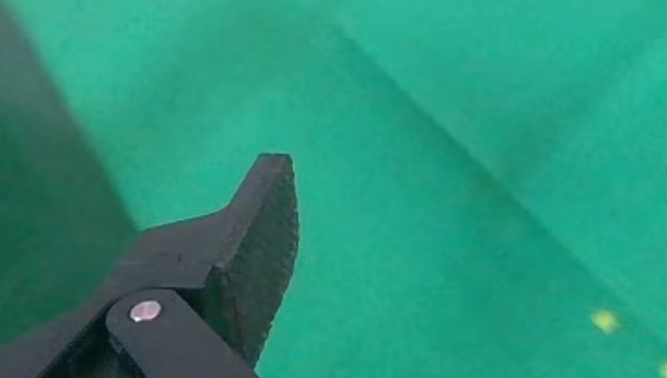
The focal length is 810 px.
The photo places point (113, 143) at a depth of 90.4cm.
Of point (527, 69) and point (612, 312), the camera is farther from point (527, 69).
From the viewpoint of this photo, point (408, 202) is 66.0cm away.
The distance from the camera to point (375, 176) is 69.1cm.
Looking through the camera, point (302, 21) is about 80.5cm away.
The distance from the camera to point (308, 99) is 76.9cm.
The straight-line distance between point (113, 143) and point (527, 69) is 46.5cm.
